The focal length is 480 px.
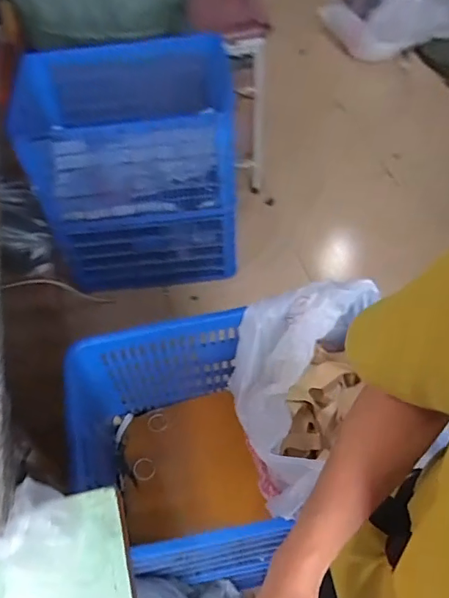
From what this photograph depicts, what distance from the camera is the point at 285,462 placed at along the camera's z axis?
696 mm

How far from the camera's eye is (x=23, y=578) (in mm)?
480

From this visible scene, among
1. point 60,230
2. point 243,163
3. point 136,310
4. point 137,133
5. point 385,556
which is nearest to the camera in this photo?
point 385,556

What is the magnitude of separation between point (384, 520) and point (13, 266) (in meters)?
1.326

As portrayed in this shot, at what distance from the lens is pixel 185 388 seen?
1.057m

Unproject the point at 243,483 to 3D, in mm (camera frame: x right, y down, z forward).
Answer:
(40, 405, 997)

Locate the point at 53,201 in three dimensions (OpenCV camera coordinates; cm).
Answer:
(-49.0, -26.1, 145.9)

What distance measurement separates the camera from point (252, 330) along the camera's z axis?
0.937 m

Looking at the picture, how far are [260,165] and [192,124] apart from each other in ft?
2.027

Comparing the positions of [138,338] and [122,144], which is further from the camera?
[122,144]

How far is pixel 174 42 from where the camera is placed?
1.507m

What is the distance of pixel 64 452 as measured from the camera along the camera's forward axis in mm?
1016

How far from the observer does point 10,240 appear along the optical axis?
1463mm

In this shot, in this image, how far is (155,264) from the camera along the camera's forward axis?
5.402 ft

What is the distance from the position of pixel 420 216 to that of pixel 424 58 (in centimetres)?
84.8

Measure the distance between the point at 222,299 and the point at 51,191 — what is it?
0.636 m

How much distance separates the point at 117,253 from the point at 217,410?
0.732 meters

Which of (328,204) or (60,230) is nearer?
(60,230)

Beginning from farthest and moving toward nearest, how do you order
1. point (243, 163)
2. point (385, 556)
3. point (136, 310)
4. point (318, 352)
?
point (243, 163) > point (136, 310) > point (318, 352) > point (385, 556)

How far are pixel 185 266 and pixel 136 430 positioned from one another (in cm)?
74.7

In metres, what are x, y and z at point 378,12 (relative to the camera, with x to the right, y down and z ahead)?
(0.675, -1.223, 2.483)

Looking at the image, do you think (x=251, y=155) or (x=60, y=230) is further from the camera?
(x=251, y=155)

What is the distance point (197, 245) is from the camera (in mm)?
1613
